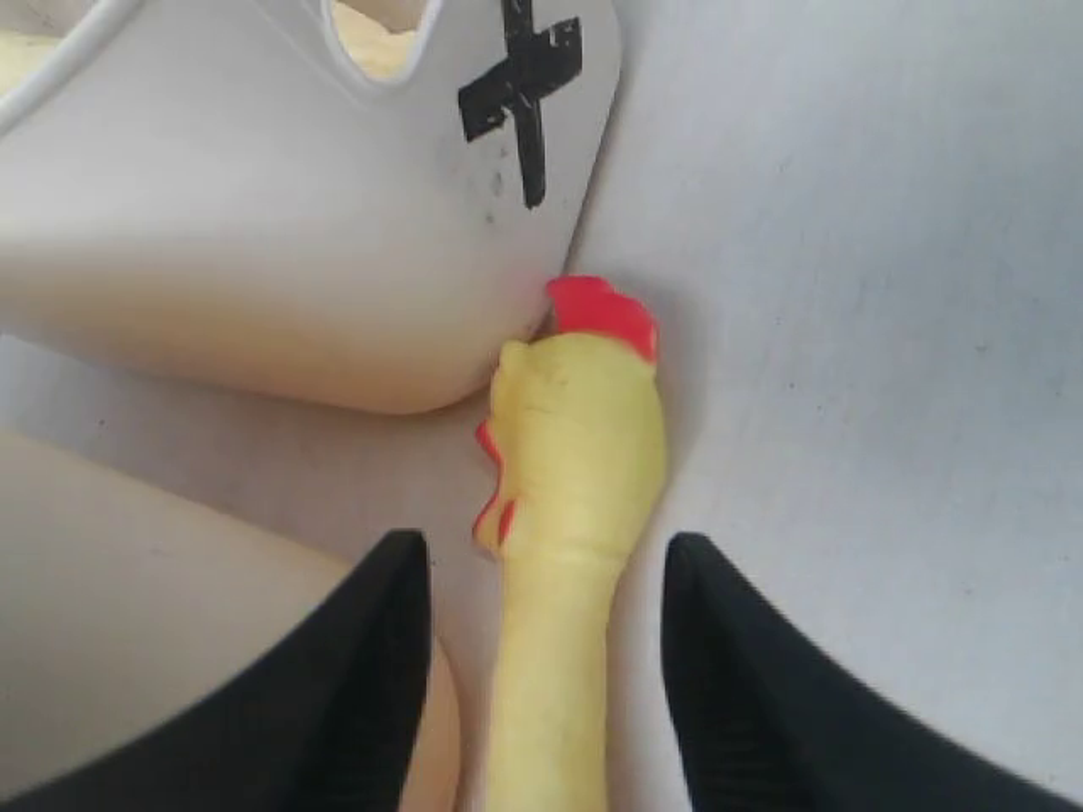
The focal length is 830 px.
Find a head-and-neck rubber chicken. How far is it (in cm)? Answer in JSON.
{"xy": [572, 432], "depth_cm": 18.4}
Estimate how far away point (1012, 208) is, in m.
0.193
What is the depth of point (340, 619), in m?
0.090
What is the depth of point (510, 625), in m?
0.180
